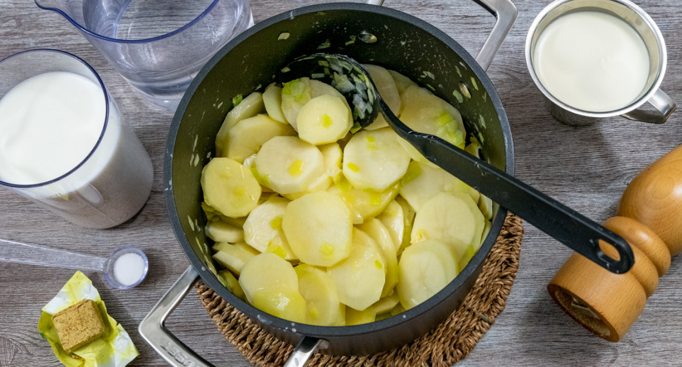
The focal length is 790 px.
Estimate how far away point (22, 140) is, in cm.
55.0
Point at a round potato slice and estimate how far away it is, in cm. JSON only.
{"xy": [430, 184], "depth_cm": 53.7}
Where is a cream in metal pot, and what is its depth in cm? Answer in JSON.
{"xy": [591, 61], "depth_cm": 59.1}
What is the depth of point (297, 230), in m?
0.52
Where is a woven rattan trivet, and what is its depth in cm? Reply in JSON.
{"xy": [408, 354], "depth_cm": 53.4}
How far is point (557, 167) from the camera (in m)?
0.61
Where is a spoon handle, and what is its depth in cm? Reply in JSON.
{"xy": [520, 199], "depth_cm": 43.8}
